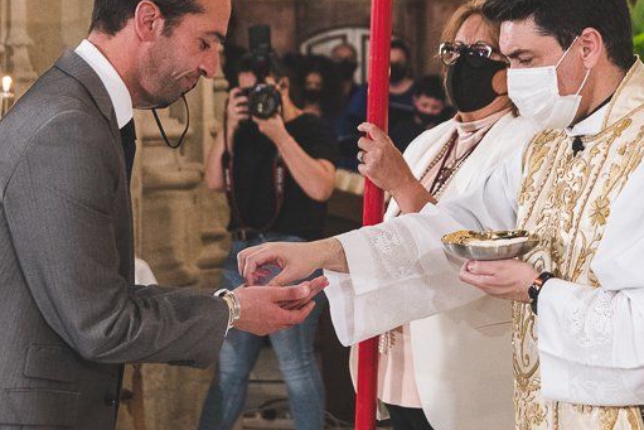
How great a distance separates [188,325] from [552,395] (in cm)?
65

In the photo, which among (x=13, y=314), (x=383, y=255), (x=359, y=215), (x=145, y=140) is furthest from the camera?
(x=359, y=215)

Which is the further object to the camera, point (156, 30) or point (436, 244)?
point (436, 244)

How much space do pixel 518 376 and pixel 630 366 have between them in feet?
1.34

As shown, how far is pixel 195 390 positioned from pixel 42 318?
410cm

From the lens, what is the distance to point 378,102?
271 centimetres

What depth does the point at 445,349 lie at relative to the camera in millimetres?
3051

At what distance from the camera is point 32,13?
5.75 metres

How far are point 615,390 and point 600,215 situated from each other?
30cm

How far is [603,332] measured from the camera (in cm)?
226

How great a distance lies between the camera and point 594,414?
238 centimetres

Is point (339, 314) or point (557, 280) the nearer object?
point (557, 280)

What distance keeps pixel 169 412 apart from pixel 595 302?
409 centimetres

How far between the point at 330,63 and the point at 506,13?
906cm

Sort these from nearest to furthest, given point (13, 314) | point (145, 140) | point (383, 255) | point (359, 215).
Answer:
point (13, 314), point (383, 255), point (145, 140), point (359, 215)

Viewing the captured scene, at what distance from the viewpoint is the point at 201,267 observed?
20.5ft

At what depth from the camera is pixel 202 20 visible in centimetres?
238

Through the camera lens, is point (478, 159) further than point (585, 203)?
Yes

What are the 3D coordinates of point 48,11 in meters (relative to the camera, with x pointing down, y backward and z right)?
(-0.85, -5.78, -1.15)

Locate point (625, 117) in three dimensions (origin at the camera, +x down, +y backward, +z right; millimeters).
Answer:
(-171, -2409, 535)

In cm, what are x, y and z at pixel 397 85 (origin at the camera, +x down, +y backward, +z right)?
(-101, -1062, 59)

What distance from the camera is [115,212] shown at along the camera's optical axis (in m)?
2.26

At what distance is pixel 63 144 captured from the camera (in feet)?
7.13
